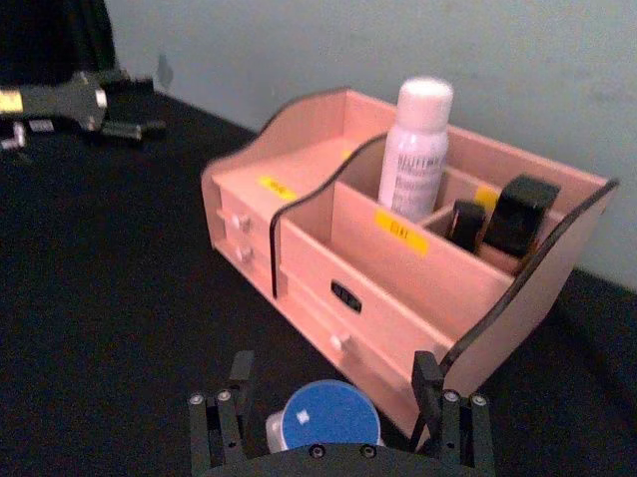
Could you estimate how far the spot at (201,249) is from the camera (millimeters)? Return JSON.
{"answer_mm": 420}
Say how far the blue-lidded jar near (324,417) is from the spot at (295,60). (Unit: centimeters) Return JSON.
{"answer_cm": 50.0}
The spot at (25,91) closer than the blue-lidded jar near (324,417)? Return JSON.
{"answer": false}
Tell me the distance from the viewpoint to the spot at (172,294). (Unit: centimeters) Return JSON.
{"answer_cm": 36.4}
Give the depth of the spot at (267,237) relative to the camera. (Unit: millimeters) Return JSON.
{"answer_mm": 337}
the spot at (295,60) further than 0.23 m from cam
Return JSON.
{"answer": true}
